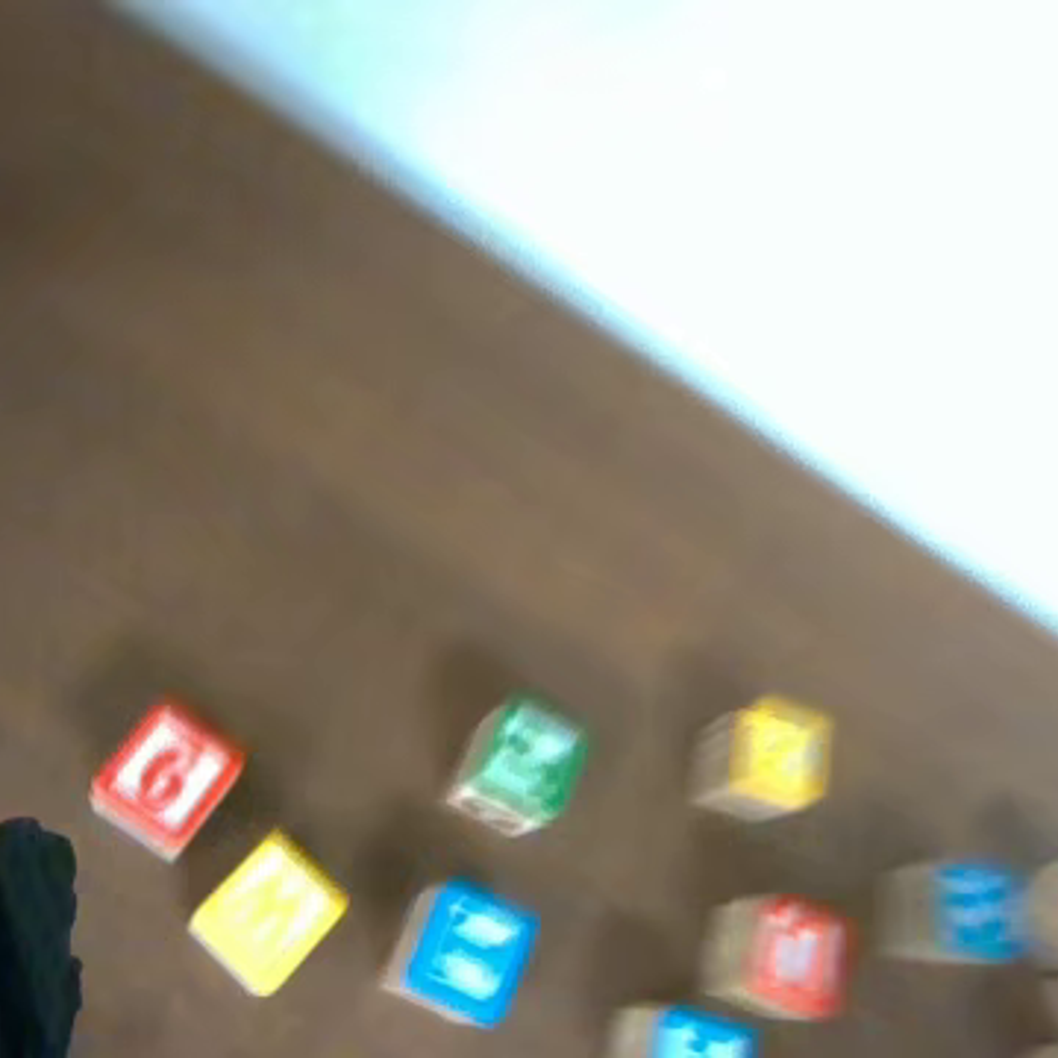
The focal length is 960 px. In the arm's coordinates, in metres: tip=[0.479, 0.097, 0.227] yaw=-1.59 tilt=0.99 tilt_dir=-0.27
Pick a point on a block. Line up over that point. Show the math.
Block: pixel (263, 921)
Going straight down, the gripper lands at: (283, 973)
Error right in the image: about -0.007 m
Error up in the image: about 0.013 m
Image right, in the arm's axes = (cos(yaw), sin(yaw)) = (cos(-1.59), sin(-1.59)) = (-0.019, -1.000)
Image up, in the arm's axes = (-sin(yaw), cos(yaw)) = (1.000, -0.019)
Move = error right * image right + error up * image up = -0.007 * (-0.019, -1.000) + 0.013 * (1.000, -0.019) = (0.013, 0.007) m
New position = tip + move = (0.479, 0.097) + (0.013, 0.007) = (0.492, 0.104) m
Length of the move = sqrt(0.013^2 + 0.007^2) = 0.015 m
Lined up already (within 0.02 m)? 0.015 < 0.02, so yes
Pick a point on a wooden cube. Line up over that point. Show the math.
Wooden cube: pixel (780, 936)
Going straight down, the gripper lands at: (283, 973)
Error right in the image: about 0.162 m
Error up in the image: about 0.015 m
Image right, in the arm's axes = (cos(yaw), sin(yaw)) = (cos(-1.59), sin(-1.59)) = (-0.019, -1.000)
Image up, in the arm's axes = (-sin(yaw), cos(yaw)) = (1.000, -0.019)
Move = error right * image right + error up * image up = 0.162 * (-0.019, -1.000) + 0.015 * (1.000, -0.019) = (0.012, -0.162) m
New position = tip + move = (0.479, 0.097) + (0.012, -0.162) = (0.491, -0.065) m
Length of the move = sqrt(0.012^2 + (-0.162)^2) = 0.162 m
Lined up already (within 0.02 m)? 0.162 >= 0.02, so no
